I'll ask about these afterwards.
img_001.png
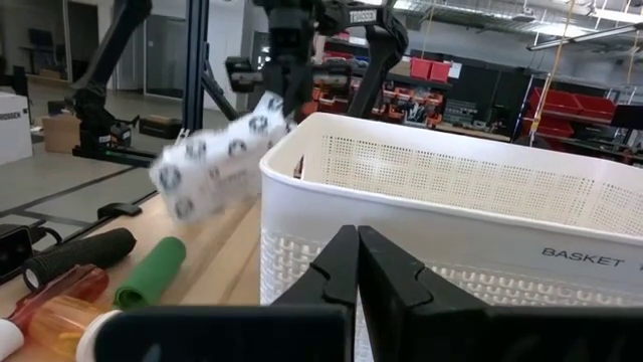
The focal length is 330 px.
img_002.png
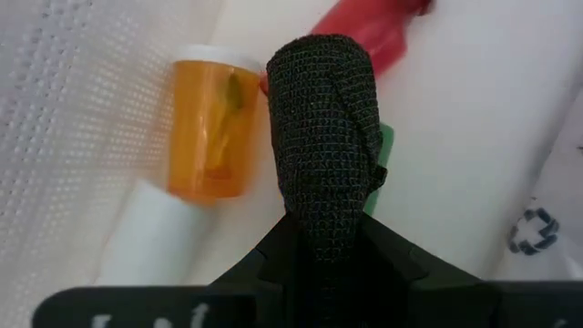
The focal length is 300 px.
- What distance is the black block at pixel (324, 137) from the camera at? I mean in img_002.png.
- Looks like 8.8 cm.
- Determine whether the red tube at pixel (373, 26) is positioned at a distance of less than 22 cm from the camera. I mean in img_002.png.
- yes
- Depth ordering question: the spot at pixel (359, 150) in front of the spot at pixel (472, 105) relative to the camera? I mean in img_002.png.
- yes
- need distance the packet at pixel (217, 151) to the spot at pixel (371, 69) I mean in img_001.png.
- It's about 47.9 cm.
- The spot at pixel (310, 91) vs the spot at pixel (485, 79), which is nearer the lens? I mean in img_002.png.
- The closer one is the spot at pixel (310, 91).
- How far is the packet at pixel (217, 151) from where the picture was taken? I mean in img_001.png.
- Somewhere near 38.9 cm.
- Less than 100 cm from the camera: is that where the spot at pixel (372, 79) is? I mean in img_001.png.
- yes
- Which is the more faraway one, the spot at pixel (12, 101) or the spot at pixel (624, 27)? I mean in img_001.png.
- The more distant is the spot at pixel (624, 27).
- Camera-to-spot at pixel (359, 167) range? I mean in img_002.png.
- 8.9 cm.
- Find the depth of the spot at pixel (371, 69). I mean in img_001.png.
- About 74.3 cm from the camera.
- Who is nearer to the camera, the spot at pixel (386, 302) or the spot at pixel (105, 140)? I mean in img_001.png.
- The spot at pixel (386, 302) is closest.
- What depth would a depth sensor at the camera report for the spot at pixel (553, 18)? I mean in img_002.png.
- Approximately 15.1 cm.
